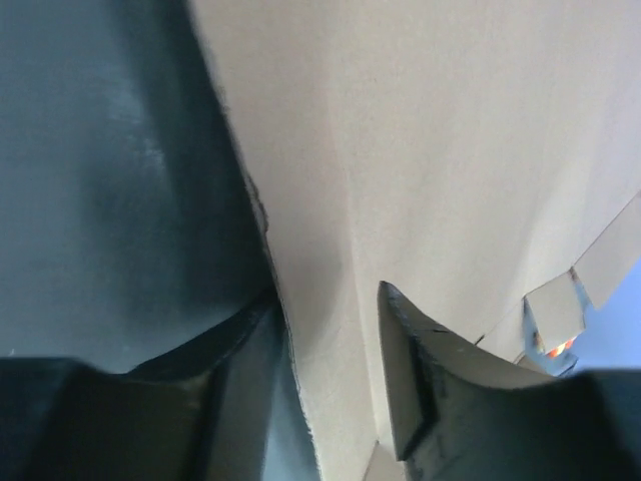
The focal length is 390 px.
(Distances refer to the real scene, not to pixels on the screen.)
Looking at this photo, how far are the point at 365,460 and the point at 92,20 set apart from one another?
0.799 feet

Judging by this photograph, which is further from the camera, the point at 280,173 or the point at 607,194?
the point at 607,194

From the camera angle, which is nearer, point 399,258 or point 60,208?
point 60,208

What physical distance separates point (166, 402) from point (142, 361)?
87 millimetres

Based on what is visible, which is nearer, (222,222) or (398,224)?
(222,222)

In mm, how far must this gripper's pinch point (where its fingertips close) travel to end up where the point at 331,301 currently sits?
14

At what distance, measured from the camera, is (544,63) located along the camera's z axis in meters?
0.225

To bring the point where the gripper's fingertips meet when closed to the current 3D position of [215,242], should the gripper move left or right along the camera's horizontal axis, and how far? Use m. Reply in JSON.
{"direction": "left", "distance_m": 0.036}

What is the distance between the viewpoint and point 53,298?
100mm

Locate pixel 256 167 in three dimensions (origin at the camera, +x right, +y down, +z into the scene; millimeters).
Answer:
(-21, -22, 118)

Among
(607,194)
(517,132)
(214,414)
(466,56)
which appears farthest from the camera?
(607,194)

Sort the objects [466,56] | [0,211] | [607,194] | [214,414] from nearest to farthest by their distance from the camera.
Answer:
[214,414] < [0,211] < [466,56] < [607,194]

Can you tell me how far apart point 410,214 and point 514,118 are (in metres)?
0.097

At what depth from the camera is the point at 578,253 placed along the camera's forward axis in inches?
16.20

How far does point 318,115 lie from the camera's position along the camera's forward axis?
131 millimetres

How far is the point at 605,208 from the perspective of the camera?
16.58 inches

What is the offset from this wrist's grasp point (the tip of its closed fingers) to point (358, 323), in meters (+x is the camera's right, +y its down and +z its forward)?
(0.014, 0.020, 0.036)

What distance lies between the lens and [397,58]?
14.7 centimetres

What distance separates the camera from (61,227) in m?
0.096

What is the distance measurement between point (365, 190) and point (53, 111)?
0.347 feet

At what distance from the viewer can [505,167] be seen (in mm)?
237

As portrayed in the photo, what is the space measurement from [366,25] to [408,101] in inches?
1.48

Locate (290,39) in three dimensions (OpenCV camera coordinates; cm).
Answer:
(-1.0, -5.9, 11.4)

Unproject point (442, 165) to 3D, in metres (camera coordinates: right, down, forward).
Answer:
(0.057, -0.037, 0.191)

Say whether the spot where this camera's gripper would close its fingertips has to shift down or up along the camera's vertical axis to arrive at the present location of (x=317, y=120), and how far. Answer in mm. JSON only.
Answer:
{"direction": "up", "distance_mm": 59}

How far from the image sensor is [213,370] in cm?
6.9
